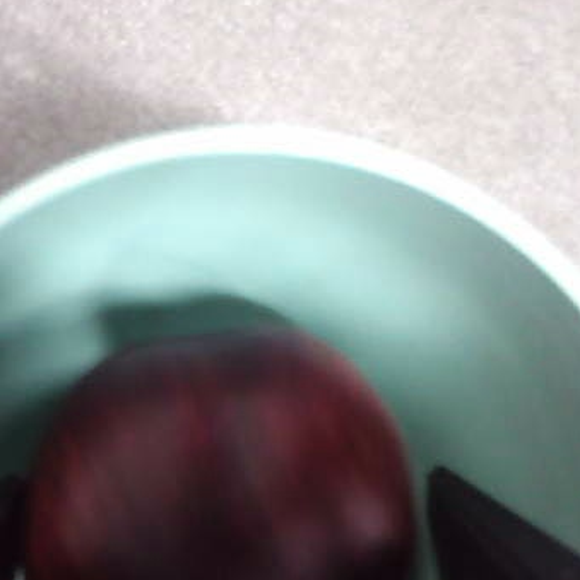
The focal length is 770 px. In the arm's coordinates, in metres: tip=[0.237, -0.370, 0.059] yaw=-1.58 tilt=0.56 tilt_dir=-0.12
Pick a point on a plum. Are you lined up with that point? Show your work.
Plum: at (221, 515)
Where the gripper would land: (236, 494)
Gap right in the image ≈ -0.004 m
Gap up in the image ≈ -0.001 m
Image right, in the arm's axes = (cos(yaw), sin(yaw)) = (cos(-1.58), sin(-1.58)) = (-0.009, -1.000)
Image up, in the arm's axes = (-sin(yaw), cos(yaw)) = (1.000, -0.009)
Move = gap right × image right + gap up × image up = -0.004 × (-0.009, -1.000) + (-0.001) × (1.000, -0.009) = (-0.001, 0.004) m
New position = tip + move = (0.237, -0.370) + (-0.001, 0.004) = (0.236, -0.366) m
Distance to move = √((-0.001)² + 0.004²) = 0.004 m
Lined up (within 0.02 m)? 0.004 < 0.02, so yes
